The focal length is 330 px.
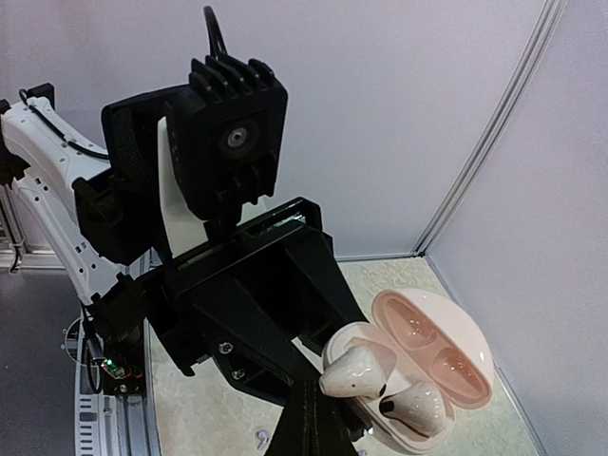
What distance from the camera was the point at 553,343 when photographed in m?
0.52

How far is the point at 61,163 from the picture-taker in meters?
0.23

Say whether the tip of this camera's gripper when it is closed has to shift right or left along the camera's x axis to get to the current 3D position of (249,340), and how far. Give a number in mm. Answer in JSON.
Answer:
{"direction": "left", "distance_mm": 21}

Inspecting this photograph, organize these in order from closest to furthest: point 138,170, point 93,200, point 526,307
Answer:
1. point 138,170
2. point 93,200
3. point 526,307

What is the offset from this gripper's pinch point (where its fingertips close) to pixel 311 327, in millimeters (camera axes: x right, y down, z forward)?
(2, -2, 64)

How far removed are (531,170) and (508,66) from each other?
243 millimetres

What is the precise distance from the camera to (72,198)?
0.23 metres

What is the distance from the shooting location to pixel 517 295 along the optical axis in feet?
2.04

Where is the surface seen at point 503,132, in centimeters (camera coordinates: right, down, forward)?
(47.6, -22.6, 65.5)

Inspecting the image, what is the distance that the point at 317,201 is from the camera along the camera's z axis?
26.68 inches

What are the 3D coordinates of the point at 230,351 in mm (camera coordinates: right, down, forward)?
(-32, 54, 131)

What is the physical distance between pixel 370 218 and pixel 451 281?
30.3 cm

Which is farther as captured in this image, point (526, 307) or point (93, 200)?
point (526, 307)

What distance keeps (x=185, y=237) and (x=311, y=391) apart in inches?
3.49

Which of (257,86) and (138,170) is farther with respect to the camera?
(138,170)

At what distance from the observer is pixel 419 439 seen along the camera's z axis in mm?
72

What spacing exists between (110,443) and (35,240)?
1.400ft

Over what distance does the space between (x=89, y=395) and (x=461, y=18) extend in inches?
35.32

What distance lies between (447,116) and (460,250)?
359 mm

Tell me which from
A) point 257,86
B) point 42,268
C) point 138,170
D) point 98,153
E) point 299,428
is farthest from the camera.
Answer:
point 42,268

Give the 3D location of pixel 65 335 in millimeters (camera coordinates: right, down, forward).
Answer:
(-403, 182, 418)

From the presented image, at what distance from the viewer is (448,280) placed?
0.82 meters

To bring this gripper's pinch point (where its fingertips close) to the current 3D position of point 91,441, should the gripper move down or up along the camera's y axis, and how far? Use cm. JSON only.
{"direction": "down", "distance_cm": 25.1}

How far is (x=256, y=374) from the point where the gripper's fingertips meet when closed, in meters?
0.05

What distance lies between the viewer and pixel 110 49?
0.35 meters

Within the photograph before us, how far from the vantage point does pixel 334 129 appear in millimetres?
572

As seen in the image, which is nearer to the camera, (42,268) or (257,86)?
(257,86)
